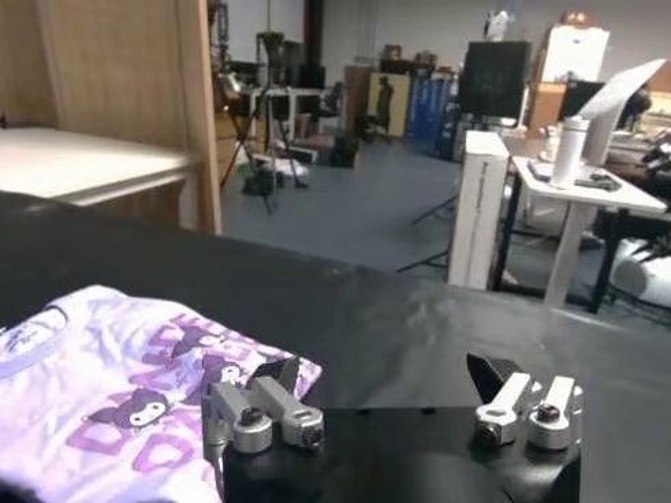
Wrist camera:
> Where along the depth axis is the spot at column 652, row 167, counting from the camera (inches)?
82.3 inches, roughly.
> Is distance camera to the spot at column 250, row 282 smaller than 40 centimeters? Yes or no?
No.
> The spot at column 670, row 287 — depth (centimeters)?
The spot at column 670, row 287 sits about 230.7 centimeters away.
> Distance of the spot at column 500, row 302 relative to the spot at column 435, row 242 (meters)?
Just about 2.622 meters.
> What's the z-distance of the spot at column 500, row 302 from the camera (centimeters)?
About 58.0 centimeters from the camera.
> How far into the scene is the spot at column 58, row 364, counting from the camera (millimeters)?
The camera is 373 millimeters from the spot at column 58, row 364.
